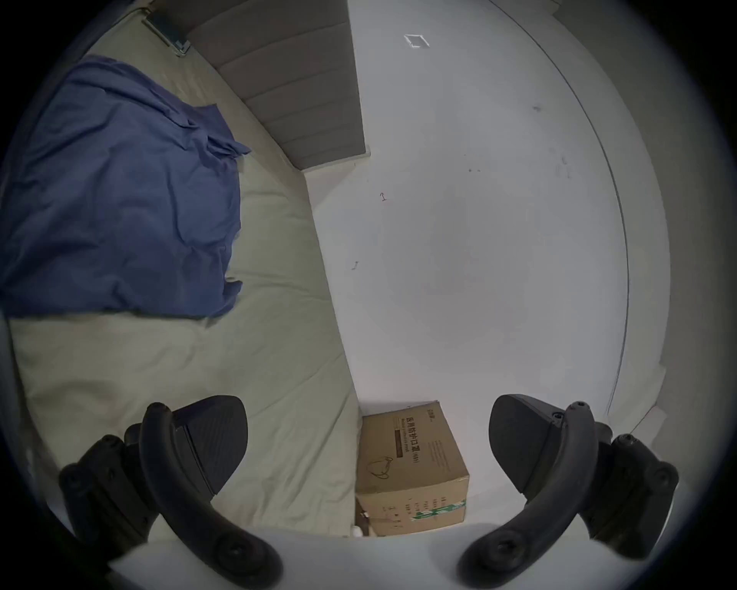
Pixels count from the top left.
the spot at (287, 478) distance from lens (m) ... 0.328
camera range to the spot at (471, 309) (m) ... 1.145
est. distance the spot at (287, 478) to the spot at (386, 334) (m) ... 0.909
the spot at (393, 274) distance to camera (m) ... 1.139
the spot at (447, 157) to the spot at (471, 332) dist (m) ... 1.016
